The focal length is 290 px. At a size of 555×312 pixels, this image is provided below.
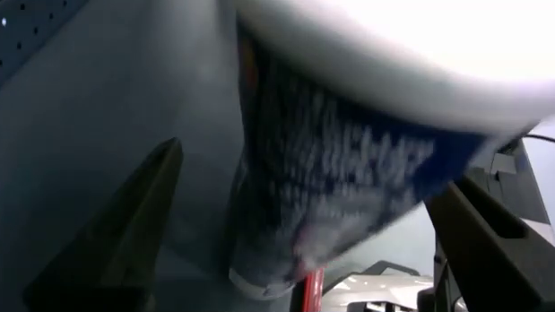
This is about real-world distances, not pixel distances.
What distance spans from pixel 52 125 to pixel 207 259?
0.584 ft

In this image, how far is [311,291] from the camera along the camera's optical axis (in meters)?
0.210

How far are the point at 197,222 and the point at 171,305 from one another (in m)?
0.058

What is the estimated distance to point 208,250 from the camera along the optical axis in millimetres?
212

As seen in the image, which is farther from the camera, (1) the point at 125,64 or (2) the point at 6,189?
(1) the point at 125,64

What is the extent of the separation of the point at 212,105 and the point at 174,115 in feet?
0.122

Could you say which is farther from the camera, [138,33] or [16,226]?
[138,33]

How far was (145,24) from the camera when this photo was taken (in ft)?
1.130

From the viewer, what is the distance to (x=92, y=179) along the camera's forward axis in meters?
0.227

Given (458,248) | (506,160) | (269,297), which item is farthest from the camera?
(506,160)

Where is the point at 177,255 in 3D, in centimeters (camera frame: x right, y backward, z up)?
(-7.2, -20.7, -7.2)

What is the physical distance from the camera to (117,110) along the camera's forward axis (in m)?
0.267

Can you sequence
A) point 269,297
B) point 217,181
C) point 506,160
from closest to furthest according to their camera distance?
point 269,297, point 217,181, point 506,160

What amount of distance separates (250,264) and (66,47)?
311 mm

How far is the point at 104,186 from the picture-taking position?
22.6cm

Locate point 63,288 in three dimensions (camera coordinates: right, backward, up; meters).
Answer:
(-0.047, -0.063, -0.029)

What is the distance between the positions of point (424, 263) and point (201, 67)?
42.87 inches

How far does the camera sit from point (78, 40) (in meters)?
0.314

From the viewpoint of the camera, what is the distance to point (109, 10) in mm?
352

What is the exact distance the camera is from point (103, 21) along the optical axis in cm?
33.8

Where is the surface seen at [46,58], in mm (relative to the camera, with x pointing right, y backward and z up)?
(-231, -292, 97)

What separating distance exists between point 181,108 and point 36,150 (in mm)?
119

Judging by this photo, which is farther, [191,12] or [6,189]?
[191,12]
